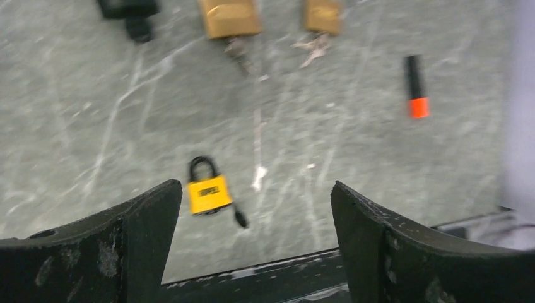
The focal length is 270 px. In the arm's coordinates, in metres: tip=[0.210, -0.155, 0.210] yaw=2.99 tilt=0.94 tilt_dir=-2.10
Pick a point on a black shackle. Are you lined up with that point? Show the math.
Black shackle: at (203, 159)
Going straight down, the gripper lands at: (189, 161)
Offset right in the image ≈ 0.016 m
Offset up in the image ≈ 0.002 m
Image right, in the arm's axes = (cos(yaw), sin(yaw)) = (cos(2.99), sin(2.99)) = (-0.989, 0.151)
Image up, in the arm's axes = (-sin(yaw), cos(yaw)) = (-0.151, -0.989)
Move = offset right × image right + offset up × image up = 0.016 × (-0.989, 0.151) + 0.002 × (-0.151, -0.989) = (-0.016, 0.000) m
New position = tip + move = (0.210, -0.155) + (-0.016, 0.000) = (0.194, -0.155) m
Distance to move = √((-0.016)² + 0.000²) = 0.016 m
Lined up (within 0.02 m)? 0.016 < 0.02, so yes
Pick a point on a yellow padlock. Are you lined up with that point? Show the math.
Yellow padlock: at (211, 199)
Going straight down, the gripper lands at: (189, 161)
Offset right in the image ≈ 0.021 m
Offset up in the image ≈ -0.043 m
Image right, in the arm's axes = (cos(yaw), sin(yaw)) = (cos(2.99), sin(2.99)) = (-0.989, 0.151)
Image up, in the arm's axes = (-sin(yaw), cos(yaw)) = (-0.151, -0.989)
Move = offset right × image right + offset up × image up = 0.021 × (-0.989, 0.151) + (-0.043) × (-0.151, -0.989) = (-0.014, 0.046) m
New position = tip + move = (0.210, -0.155) + (-0.014, 0.046) = (0.196, -0.109) m
Distance to move = √((-0.014)² + 0.046²) = 0.048 m
Lined up (within 0.02 m)? 0.048 ≥ 0.02, so no
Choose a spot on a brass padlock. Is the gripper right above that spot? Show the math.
Brass padlock: at (231, 18)
Going straight down, the gripper lands at: (189, 161)
Offset right in the image ≈ 0.045 m
Offset up in the image ≈ 0.168 m
Image right, in the arm's axes = (cos(yaw), sin(yaw)) = (cos(2.99), sin(2.99)) = (-0.989, 0.151)
Image up, in the arm's axes = (-sin(yaw), cos(yaw)) = (-0.151, -0.989)
Move = offset right × image right + offset up × image up = 0.045 × (-0.989, 0.151) + 0.168 × (-0.151, -0.989) = (-0.070, -0.159) m
New position = tip + move = (0.210, -0.155) + (-0.070, -0.159) = (0.140, -0.314) m
Distance to move = √((-0.070)² + (-0.159)²) = 0.174 m
Lined up (within 0.02 m)? 0.174 ≥ 0.02, so no
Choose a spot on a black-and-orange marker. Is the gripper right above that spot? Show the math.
Black-and-orange marker: at (418, 102)
Going straight down, the gripper lands at: (189, 161)
Offset right in the image ≈ 0.379 m
Offset up in the image ≈ 0.093 m
Image right, in the arm's axes = (cos(yaw), sin(yaw)) = (cos(2.99), sin(2.99)) = (-0.989, 0.151)
Image up, in the arm's axes = (-sin(yaw), cos(yaw)) = (-0.151, -0.989)
Move = offset right × image right + offset up × image up = 0.379 × (-0.989, 0.151) + 0.093 × (-0.151, -0.989) = (-0.389, -0.035) m
New position = tip + move = (0.210, -0.155) + (-0.389, -0.035) = (-0.179, -0.190) m
Distance to move = √((-0.389)² + (-0.035)²) = 0.391 m
Lined up (within 0.02 m)? 0.391 ≥ 0.02, so no
